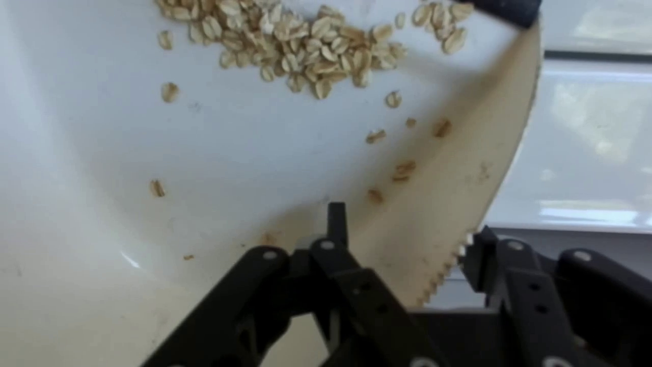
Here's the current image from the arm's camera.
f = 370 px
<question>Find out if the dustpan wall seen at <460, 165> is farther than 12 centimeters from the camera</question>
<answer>yes</answer>
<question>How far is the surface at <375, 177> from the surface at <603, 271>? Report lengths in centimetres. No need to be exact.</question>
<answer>9</answer>
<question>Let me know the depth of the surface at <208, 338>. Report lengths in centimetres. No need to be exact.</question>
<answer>8</answer>
